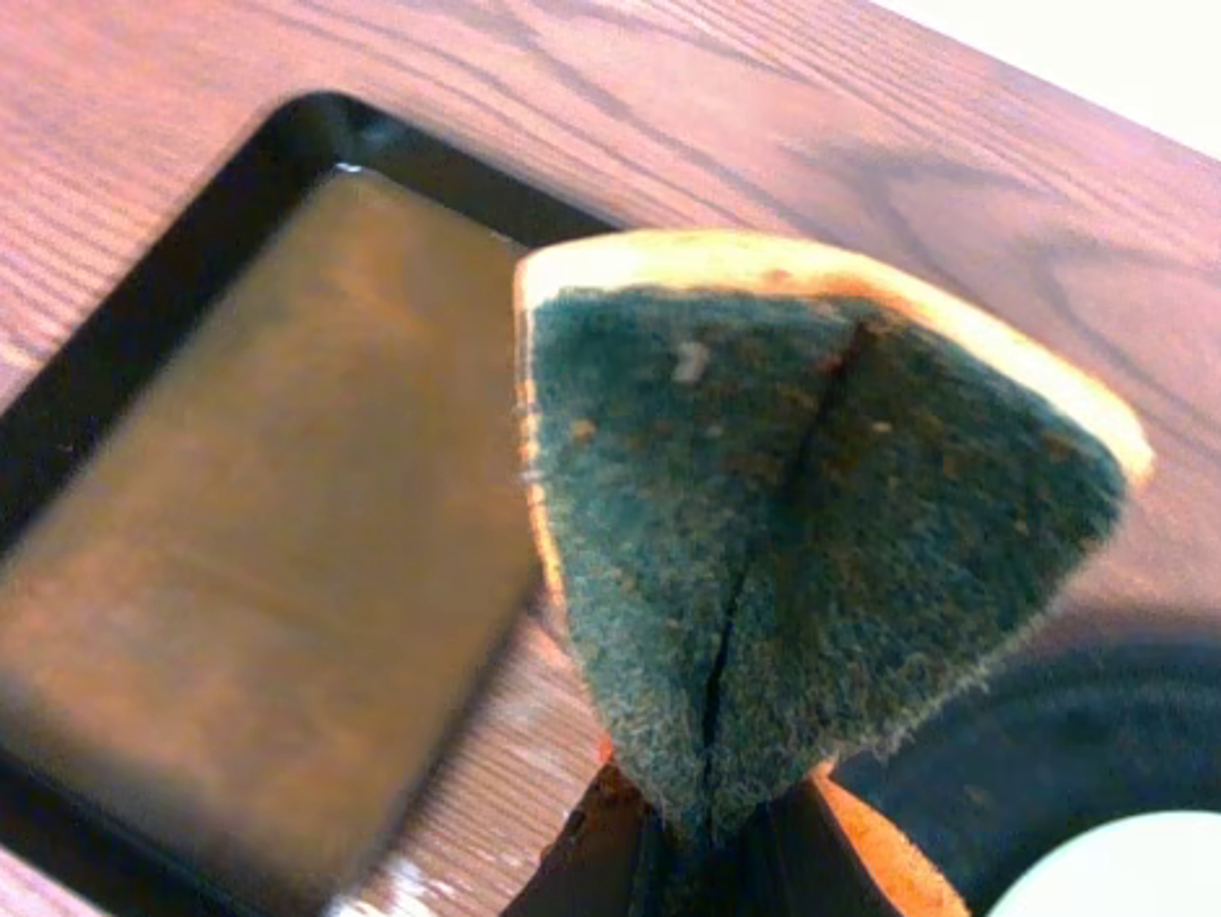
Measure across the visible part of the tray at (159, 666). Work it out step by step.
Actual size ≈ 27.5 cm
Edge pixels: (28, 859), (469, 157)
Size in pixels = √((469 − 28)² + (859 − 157)²) = 829 px
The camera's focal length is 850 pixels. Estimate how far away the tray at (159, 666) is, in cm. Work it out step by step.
Distance from the camera = focal length × actual size ÷ size in pixels = 850 × 27.5 ÷ 829 = 28.2 cm
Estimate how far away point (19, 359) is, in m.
0.330
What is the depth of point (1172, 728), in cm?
29.9
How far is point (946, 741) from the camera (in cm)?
29.2
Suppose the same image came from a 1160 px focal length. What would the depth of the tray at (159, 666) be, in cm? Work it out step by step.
Distance from the camera = focal length × actual size ÷ size in pixels = 1160 × 27.5 ÷ 829 = 38.5 cm
